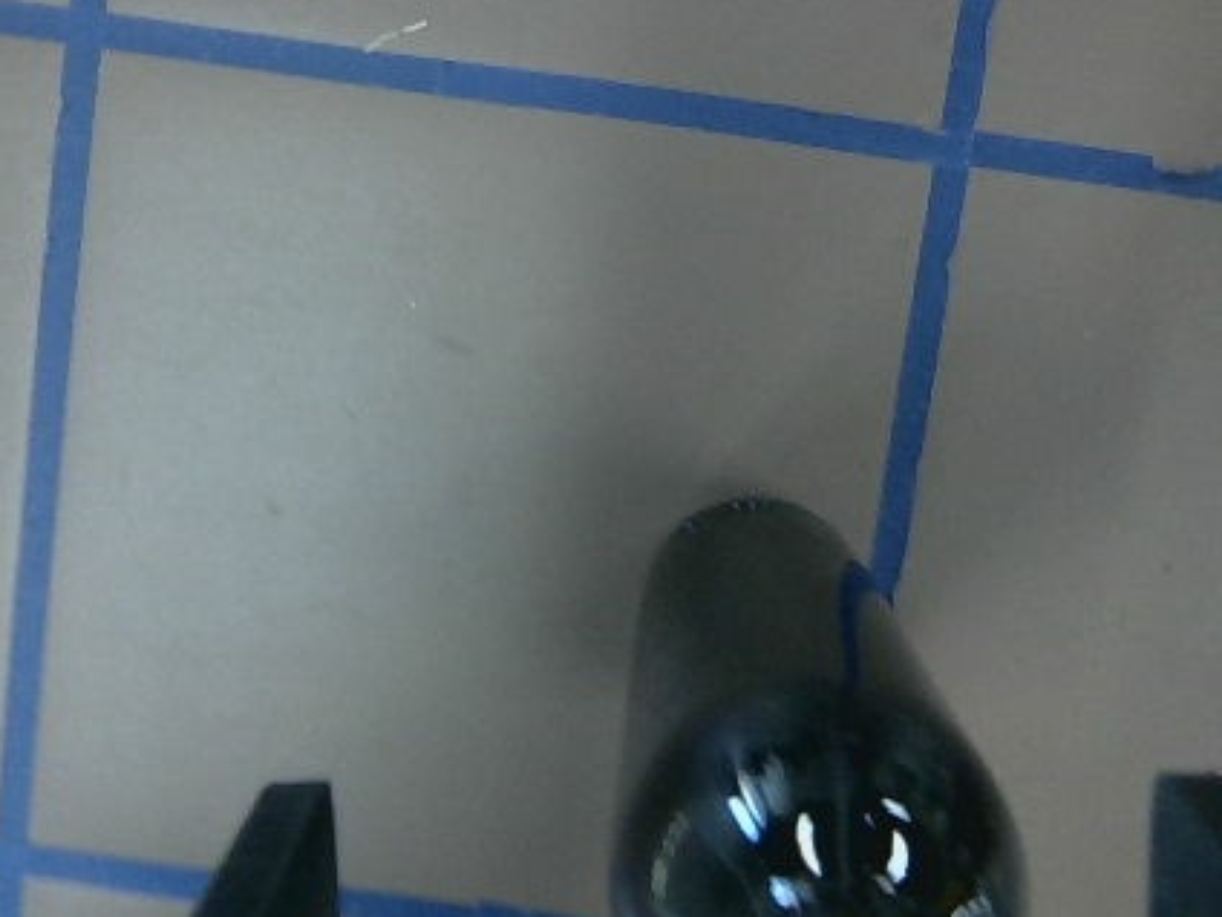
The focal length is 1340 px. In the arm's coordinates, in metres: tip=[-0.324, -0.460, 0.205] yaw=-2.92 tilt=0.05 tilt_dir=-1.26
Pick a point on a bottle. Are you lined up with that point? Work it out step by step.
Bottle: pixel (817, 846)
Going straight down, the gripper lands at: (684, 487)
Offset right in the image ≈ 0.016 m
Offset up in the image ≈ -0.025 m
Image right, in the arm's axes = (cos(yaw), sin(yaw)) = (cos(-2.92), sin(-2.92)) = (-0.976, -0.220)
Image up, in the arm's axes = (-sin(yaw), cos(yaw)) = (0.220, -0.976)
Move = offset right × image right + offset up × image up = 0.016 × (-0.976, -0.220) + (-0.025) × (0.220, -0.976) = (-0.021, 0.021) m
New position = tip + move = (-0.324, -0.460) + (-0.021, 0.021) = (-0.345, -0.439) m
Length of the move = √((-0.021)² + 0.021²) = 0.030 m
Lined up (within 0.02 m)? 0.030 ≥ 0.02, so no
